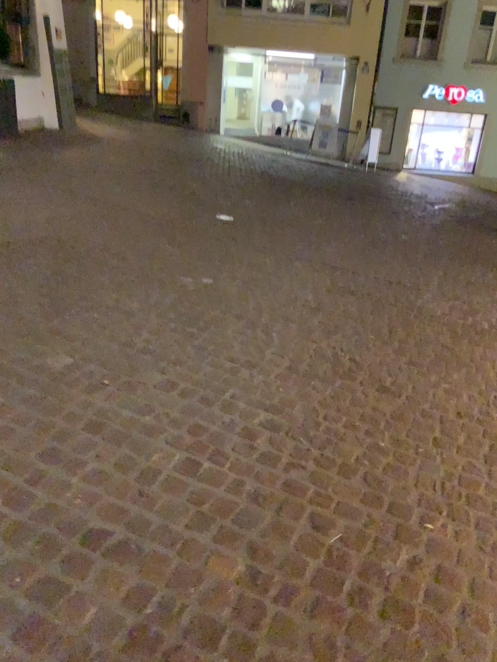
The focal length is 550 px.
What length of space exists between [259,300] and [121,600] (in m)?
2.40

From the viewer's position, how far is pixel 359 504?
191 cm

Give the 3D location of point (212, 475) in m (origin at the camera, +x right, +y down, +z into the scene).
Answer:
(-0.13, 0.54, 1.95)

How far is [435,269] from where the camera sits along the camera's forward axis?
195 inches

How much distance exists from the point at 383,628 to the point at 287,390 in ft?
4.08

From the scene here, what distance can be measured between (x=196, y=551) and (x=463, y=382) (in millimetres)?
1870

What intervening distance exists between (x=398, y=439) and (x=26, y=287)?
2348 mm

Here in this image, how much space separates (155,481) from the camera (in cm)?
189

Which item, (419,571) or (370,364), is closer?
(419,571)

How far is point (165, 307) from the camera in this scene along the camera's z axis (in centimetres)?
331

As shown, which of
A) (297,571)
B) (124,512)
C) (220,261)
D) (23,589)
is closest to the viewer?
(23,589)

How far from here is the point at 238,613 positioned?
1444 millimetres

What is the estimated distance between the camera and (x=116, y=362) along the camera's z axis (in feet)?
8.61

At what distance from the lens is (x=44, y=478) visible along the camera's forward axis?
184 cm

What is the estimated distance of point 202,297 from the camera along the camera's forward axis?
355 centimetres

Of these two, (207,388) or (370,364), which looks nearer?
(207,388)

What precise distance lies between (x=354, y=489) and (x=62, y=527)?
100cm

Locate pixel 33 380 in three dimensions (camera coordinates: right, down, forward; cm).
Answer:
(-93, 25, 239)

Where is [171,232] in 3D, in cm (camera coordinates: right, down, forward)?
(-69, -82, 493)

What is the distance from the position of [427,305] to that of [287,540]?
2.76 m

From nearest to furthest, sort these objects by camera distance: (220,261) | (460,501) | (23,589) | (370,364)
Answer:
(23,589) → (460,501) → (370,364) → (220,261)

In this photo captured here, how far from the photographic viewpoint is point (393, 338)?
11.1 ft

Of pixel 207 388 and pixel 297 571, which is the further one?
pixel 207 388
